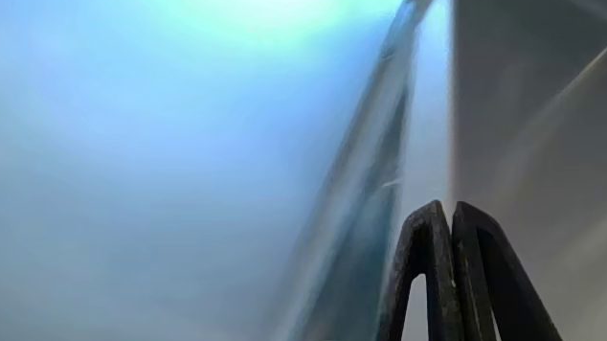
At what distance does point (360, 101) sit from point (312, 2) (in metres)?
0.099

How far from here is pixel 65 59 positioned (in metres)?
0.620

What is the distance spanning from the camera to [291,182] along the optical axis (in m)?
0.635

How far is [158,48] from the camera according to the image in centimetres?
61.0

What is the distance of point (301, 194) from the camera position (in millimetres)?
637

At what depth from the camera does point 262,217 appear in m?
0.647

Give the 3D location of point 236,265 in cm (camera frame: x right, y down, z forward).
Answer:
(-7.1, 10.2, 66.3)

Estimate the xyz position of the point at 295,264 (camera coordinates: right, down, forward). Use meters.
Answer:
(-0.009, 0.102, 0.663)

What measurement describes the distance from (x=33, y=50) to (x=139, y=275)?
0.778 ft

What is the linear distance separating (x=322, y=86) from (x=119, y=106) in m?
0.194

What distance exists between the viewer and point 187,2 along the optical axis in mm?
598

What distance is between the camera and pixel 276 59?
0.605 m

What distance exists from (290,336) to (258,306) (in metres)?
0.053

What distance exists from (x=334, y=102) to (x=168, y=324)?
0.303 metres

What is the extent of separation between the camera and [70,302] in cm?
68.8

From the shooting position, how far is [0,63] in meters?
0.628

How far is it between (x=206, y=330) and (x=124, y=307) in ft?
0.291

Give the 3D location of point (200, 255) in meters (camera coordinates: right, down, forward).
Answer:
(-0.107, 0.090, 0.663)
